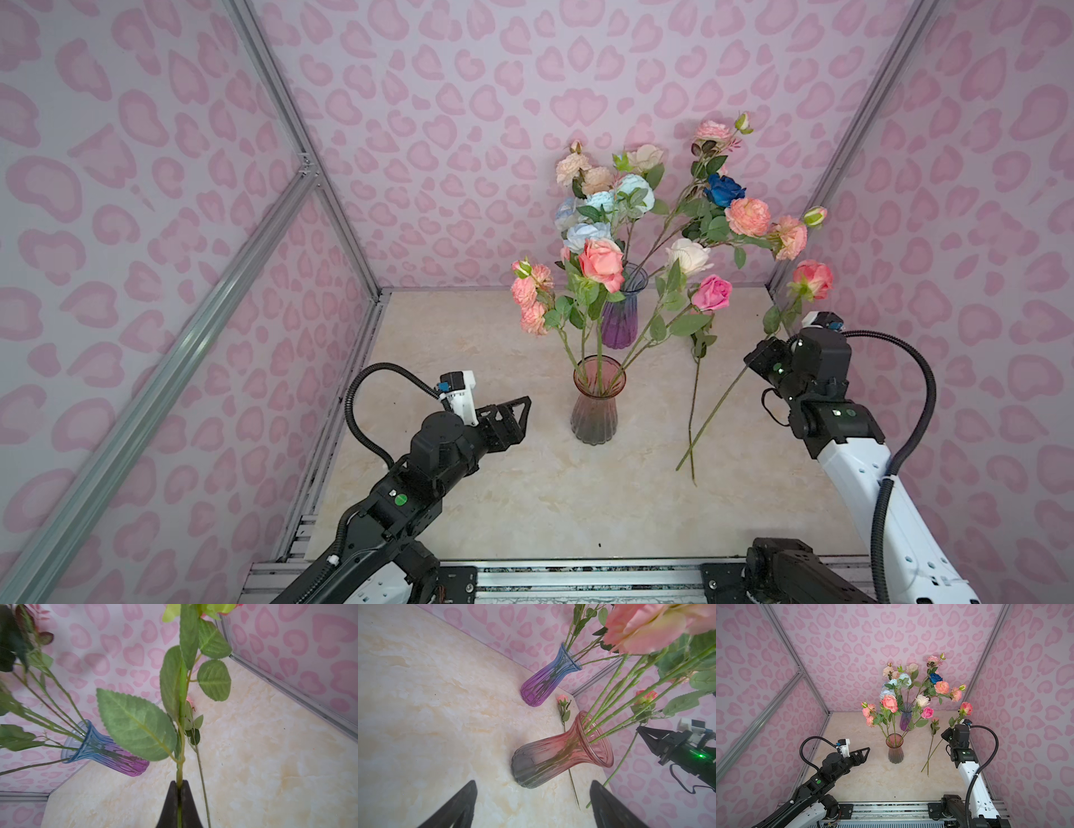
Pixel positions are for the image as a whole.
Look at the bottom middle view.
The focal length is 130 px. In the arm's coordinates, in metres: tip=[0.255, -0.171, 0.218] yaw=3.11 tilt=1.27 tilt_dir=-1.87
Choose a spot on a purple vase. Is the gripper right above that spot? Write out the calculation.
Purple vase: at (544, 681)
Going straight down, the gripper lands at: (451, 812)
Offset right in the picture ≈ 0.140 m
Offset up in the picture ≈ 0.349 m
Picture right, in the arm's axes = (cos(yaw), sin(yaw)) = (cos(3.11), sin(3.11)) = (-1.000, 0.032)
Picture up, in the arm's axes = (-sin(yaw), cos(yaw)) = (-0.032, -1.000)
Move = offset right × picture right + offset up × picture up = 0.140 × (-1.000, 0.032) + 0.349 × (-0.032, -1.000) = (-0.151, -0.345) m
Goal = tip + move = (0.255, -0.171) + (-0.151, -0.345) = (0.104, -0.516) m
Length of the move = √((-0.151)² + (-0.345)²) = 0.377 m
Lined up (within 0.02 m)? 0.377 ≥ 0.02, so no
